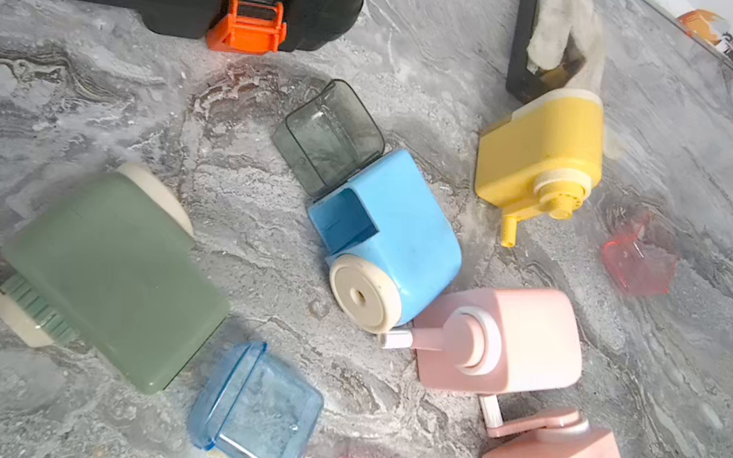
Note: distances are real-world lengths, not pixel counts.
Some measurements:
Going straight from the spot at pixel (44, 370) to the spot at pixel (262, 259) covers 0.122 m.
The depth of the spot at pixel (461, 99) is 0.408 m.
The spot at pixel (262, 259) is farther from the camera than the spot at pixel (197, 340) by 0.083 m.
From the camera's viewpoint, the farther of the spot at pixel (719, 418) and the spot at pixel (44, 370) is the spot at pixel (719, 418).
